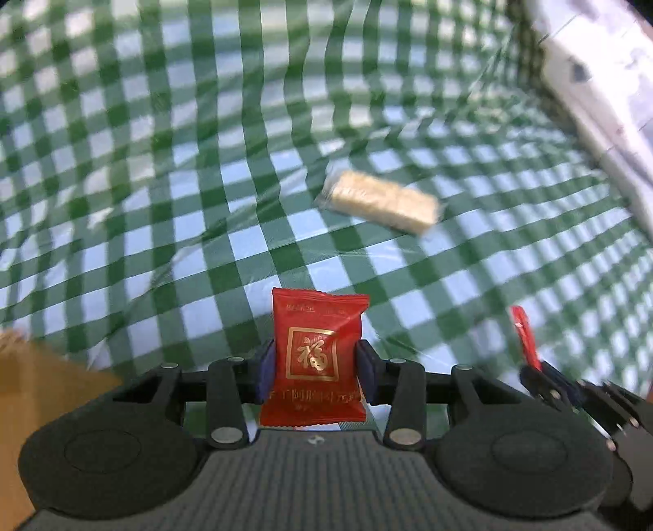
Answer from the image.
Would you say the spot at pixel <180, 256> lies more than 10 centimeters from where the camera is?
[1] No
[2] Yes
[2]

